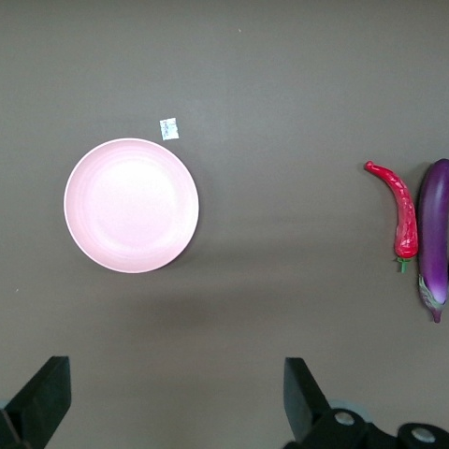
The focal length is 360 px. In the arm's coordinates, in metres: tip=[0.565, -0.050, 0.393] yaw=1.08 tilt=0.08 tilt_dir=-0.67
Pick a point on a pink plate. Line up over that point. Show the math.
Pink plate: pixel (130, 203)
Where the gripper would land: (198, 227)
Error right in the image ≈ -0.100 m
Error up in the image ≈ 0.039 m
Image right, in the arm's axes = (cos(yaw), sin(yaw)) = (cos(1.08), sin(1.08)) = (0.471, 0.882)
Image up, in the arm's axes = (-sin(yaw), cos(yaw)) = (-0.882, 0.471)
Move = error right * image right + error up * image up = -0.100 * (0.471, 0.882) + 0.039 * (-0.882, 0.471) = (-0.081, -0.070) m
Target = tip + move = (0.565, -0.050) + (-0.081, -0.070) = (0.484, -0.120) m
Distance to move = sqrt((-0.081)^2 + (-0.070)^2) = 0.107 m
Lined up before the move (within 0.02 m)? 0.107 >= 0.02, so no
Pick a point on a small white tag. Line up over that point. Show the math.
Small white tag: pixel (167, 125)
Where the gripper would land: (198, 227)
Error right in the image ≈ -0.042 m
Error up in the image ≈ 0.152 m
Image right, in the arm's axes = (cos(yaw), sin(yaw)) = (cos(1.08), sin(1.08)) = (0.471, 0.882)
Image up, in the arm's axes = (-sin(yaw), cos(yaw)) = (-0.882, 0.471)
Move = error right * image right + error up * image up = -0.042 * (0.471, 0.882) + 0.152 * (-0.882, 0.471) = (-0.154, 0.035) m
Target = tip + move = (0.565, -0.050) + (-0.154, 0.035) = (0.411, -0.015) m
Distance to move = sqrt((-0.154)^2 + 0.035^2) = 0.158 m
Lined up before the move (within 0.02 m)? 0.158 >= 0.02, so no
